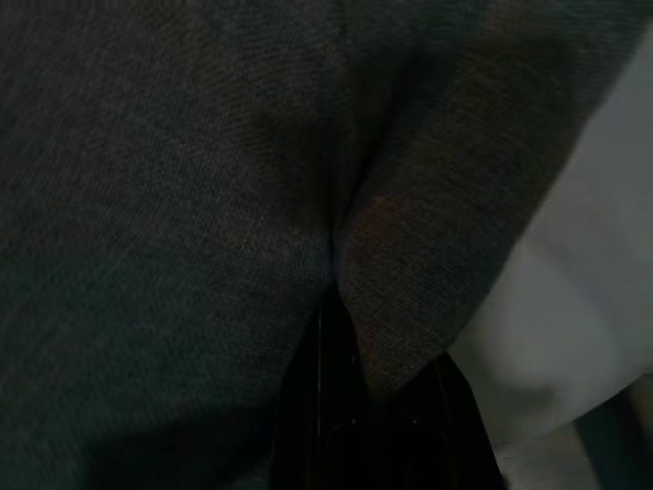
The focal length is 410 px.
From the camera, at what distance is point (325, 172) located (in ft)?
0.27

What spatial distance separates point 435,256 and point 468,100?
0.095 ft

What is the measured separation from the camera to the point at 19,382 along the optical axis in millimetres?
72

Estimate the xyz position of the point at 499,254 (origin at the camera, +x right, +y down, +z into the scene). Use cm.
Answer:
(3.2, 0.3, 7.8)

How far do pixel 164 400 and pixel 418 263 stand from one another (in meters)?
0.06

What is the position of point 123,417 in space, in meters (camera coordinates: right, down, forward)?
(-0.038, 0.034, 0.078)

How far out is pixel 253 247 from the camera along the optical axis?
0.08 metres

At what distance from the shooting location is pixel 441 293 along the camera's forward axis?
75 mm

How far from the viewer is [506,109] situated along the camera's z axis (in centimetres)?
7.5

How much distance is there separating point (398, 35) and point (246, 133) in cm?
3.3

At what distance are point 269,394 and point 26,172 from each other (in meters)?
0.06

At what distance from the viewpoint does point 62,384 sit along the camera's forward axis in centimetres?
7.4

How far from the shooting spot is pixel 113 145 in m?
0.07

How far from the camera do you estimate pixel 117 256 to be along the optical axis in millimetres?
74

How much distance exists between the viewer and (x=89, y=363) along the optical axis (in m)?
0.07

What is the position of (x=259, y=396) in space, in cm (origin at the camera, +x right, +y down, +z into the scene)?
(-1.4, 3.2, 8.6)
